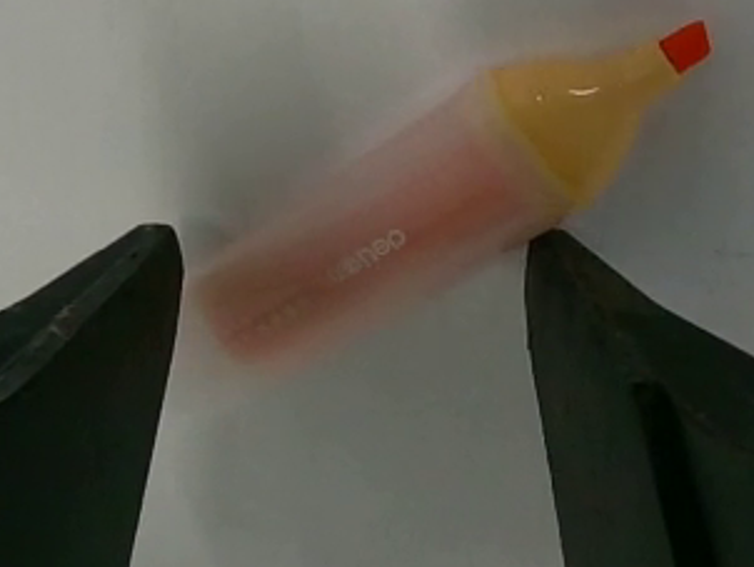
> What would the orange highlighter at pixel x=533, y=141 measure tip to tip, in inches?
3.4
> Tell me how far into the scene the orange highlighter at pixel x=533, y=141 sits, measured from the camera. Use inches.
5.2
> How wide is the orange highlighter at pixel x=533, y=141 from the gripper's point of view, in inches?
0.9
